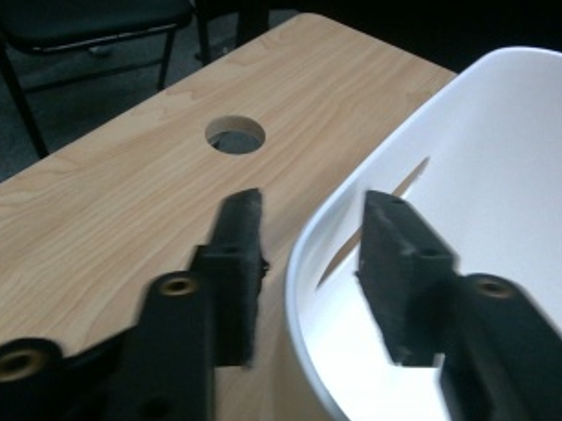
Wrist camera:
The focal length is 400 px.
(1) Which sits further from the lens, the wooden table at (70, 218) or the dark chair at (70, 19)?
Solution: The dark chair.
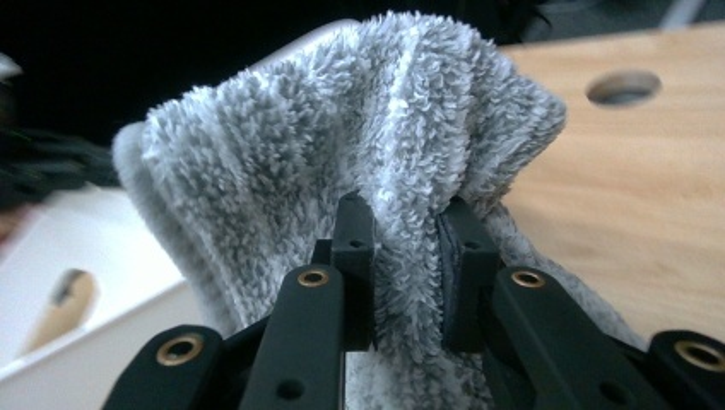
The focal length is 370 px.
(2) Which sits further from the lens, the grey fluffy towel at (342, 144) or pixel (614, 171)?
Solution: Pixel (614, 171).
